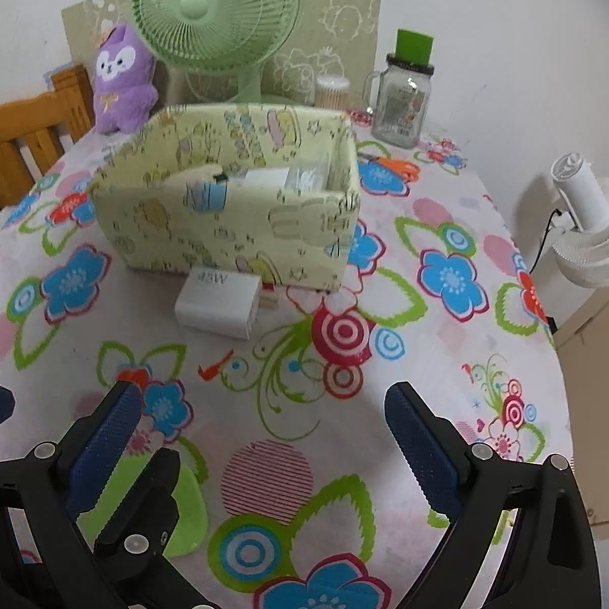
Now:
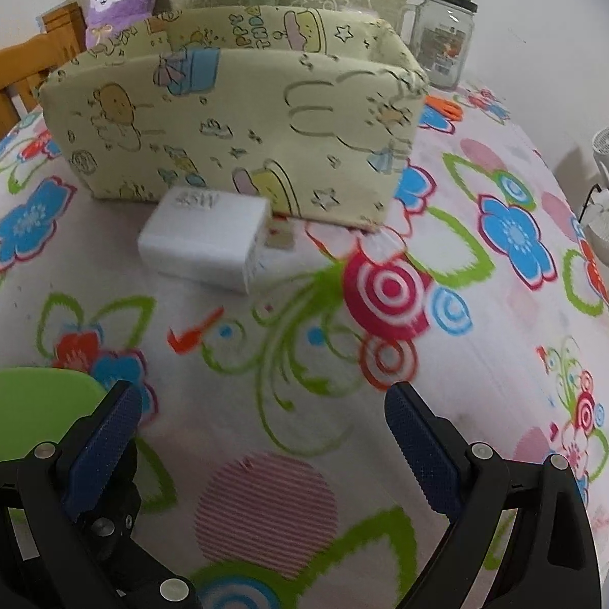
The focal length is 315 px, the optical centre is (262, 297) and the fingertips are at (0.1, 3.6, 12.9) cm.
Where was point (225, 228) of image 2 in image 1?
[232, 298]
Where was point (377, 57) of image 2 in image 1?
[337, 154]
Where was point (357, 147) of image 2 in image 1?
[315, 244]
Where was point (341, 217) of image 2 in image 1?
[310, 284]
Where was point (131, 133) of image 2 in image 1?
[164, 230]
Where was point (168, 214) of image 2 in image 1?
[193, 288]
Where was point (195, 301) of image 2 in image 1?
[214, 346]
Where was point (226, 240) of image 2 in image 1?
[233, 306]
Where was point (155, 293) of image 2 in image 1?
[186, 341]
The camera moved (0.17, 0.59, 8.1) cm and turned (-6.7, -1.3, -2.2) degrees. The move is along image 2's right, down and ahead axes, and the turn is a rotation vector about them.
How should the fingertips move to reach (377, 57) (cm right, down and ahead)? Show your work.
Match in image 1: (337, 154)
Lens distortion: too large to triangulate
Depth: about 15.1 cm
Right of the camera: about 7.6 cm
Down from the camera: about -15.8 cm
Offset = (right, down, depth) - fingertips = (7.6, -15.8, 15.1) - (0.1, 3.6, 12.9) = (7.5, -19.4, 2.2) cm
Between the fingers? no
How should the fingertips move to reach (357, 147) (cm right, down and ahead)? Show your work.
Match in image 1: (315, 244)
Lens distortion: too large to triangulate
Depth: about 12.0 cm
Right of the camera: about 4.1 cm
Down from the camera: about -6.4 cm
Offset = (right, down, depth) - fingertips = (4.1, -6.4, 12.0) - (0.1, 3.6, 12.9) = (4.0, -10.0, -0.9) cm
Between the fingers? no
